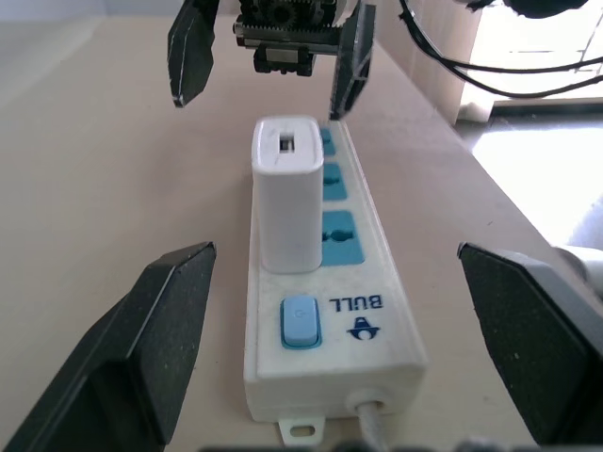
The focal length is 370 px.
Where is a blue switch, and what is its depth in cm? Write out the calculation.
Location: (299, 320)
Opposite edges: (281, 322), (318, 322)
Span in pixels = 318 - 281 = 37 px
Physical span ≈ 1.2 cm
Distance from the camera = focal length · physical span / span in pixels = 370 · 1.2 / 37 = 12.0 cm
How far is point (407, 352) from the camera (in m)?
0.114
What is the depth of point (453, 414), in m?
0.133
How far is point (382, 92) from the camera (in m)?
0.344
